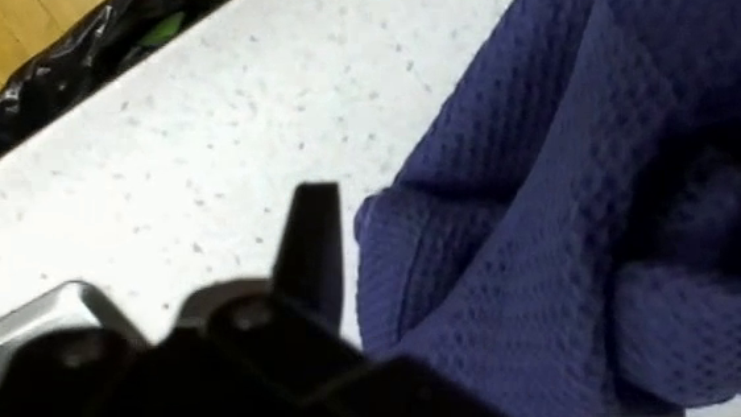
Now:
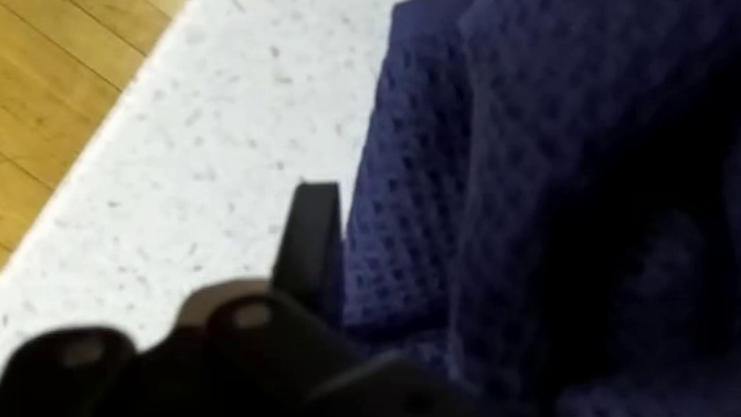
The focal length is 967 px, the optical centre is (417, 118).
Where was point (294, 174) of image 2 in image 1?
[406, 58]
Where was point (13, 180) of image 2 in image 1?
out of view
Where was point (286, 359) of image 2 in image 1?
on the gripper
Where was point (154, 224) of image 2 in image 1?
[281, 66]
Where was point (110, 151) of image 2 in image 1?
out of view
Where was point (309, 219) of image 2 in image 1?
on the gripper
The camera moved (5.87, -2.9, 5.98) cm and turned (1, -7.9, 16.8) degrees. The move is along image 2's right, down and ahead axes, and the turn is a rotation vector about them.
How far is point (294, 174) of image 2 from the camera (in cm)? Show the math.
In image 1: (406, 58)
Lens distortion: small
Corrected for the turn = (406, 58) rotated by (-1, 7.9, -16.8) degrees = (523, 61)
Parallax in x = 523 - 294 = 229 px
Pixels from centre = 523 - 417 = 106 px
Depth = (focal length × move right - pixels from centre × move ahead) / parallax = (967 × 5.87 - 106 × 5.98) / 229 = (5676.29 - 633.88) / 229 = 5042.41 / 229 = 22.0 cm
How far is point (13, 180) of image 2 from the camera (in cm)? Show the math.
In image 1: out of view, so can't triangulate
Estimated depth ≈ 123.5 cm
